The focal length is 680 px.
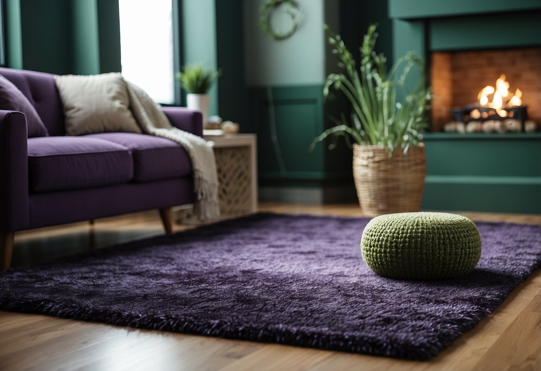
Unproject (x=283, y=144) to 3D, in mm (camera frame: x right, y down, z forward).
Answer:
(103, -317, 5266)

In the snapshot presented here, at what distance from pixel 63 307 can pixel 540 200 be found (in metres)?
3.17

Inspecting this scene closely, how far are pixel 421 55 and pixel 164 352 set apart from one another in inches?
135

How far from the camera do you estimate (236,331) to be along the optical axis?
67.3 inches

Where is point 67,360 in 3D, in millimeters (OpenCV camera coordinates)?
(-466, 401, 1572)

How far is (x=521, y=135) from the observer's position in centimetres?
425

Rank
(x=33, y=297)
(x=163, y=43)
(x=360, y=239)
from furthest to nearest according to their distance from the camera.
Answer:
1. (x=163, y=43)
2. (x=360, y=239)
3. (x=33, y=297)

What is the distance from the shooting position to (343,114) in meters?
5.34

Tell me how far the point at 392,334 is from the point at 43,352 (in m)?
0.83

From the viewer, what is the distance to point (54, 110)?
342 centimetres

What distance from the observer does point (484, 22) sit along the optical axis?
171 inches

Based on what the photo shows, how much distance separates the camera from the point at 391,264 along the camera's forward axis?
222 cm

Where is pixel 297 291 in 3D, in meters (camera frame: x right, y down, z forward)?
(0.08, 0.33, 2.11)

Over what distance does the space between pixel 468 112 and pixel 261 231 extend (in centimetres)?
189

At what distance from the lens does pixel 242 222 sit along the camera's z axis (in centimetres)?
380

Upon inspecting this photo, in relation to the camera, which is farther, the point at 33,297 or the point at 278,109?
the point at 278,109

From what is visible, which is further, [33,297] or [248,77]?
[248,77]

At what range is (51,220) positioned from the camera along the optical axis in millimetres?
2689

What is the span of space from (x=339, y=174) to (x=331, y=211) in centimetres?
75

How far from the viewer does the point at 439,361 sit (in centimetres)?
150

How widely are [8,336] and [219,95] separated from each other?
3.53 m

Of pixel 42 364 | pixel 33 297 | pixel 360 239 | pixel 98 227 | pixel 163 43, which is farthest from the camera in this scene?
pixel 163 43
